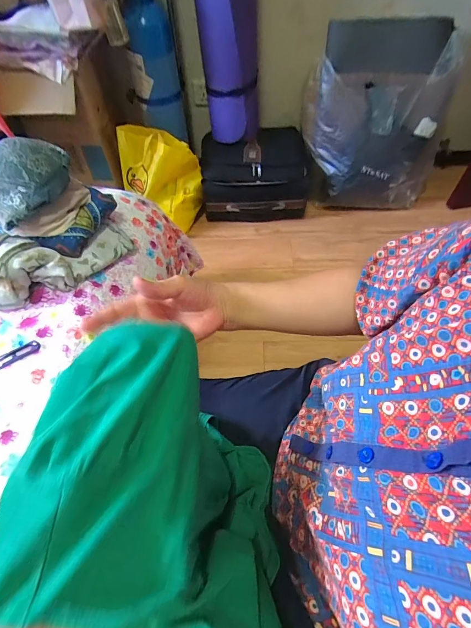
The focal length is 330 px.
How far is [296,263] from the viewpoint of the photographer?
4.306 feet

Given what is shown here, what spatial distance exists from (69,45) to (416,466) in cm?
136.6

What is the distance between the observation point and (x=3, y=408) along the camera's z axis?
1.586 ft

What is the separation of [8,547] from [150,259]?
23.78 inches

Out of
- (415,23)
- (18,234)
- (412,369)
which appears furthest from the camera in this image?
(415,23)

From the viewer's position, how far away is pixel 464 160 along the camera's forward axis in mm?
1540

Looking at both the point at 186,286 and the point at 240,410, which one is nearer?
the point at 186,286

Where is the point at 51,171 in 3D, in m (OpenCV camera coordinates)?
(-0.318, -0.246, 0.581)

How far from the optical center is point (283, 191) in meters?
1.367

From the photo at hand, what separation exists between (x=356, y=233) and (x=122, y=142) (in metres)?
0.990

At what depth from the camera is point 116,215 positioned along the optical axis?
2.438 ft

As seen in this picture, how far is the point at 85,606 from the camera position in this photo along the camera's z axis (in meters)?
0.195

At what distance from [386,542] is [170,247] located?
2.490ft

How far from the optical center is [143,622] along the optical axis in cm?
20.0

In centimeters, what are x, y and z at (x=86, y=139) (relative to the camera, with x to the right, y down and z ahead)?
(-55.8, -65.1, 126.0)

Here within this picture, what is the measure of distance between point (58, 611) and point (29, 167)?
2.004 ft

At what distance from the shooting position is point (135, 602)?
204 millimetres

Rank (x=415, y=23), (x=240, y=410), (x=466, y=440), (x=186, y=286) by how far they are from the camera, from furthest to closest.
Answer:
(x=415, y=23) > (x=240, y=410) > (x=186, y=286) > (x=466, y=440)

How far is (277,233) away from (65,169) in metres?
0.955

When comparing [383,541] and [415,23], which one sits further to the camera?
[415,23]

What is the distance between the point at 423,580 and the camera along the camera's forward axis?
0.186m

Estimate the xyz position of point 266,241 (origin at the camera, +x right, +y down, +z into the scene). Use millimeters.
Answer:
(133, -301, 1388)

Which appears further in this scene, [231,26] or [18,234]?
[231,26]
